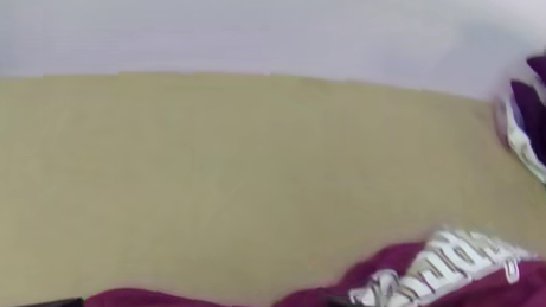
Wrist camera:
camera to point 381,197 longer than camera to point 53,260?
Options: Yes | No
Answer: Yes
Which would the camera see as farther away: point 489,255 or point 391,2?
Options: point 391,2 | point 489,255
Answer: point 391,2
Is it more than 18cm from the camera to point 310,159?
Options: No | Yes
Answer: Yes
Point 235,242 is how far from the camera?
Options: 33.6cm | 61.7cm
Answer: 33.6cm
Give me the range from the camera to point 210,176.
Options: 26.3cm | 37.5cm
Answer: 37.5cm
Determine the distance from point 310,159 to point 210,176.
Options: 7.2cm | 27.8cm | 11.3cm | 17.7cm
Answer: 11.3cm
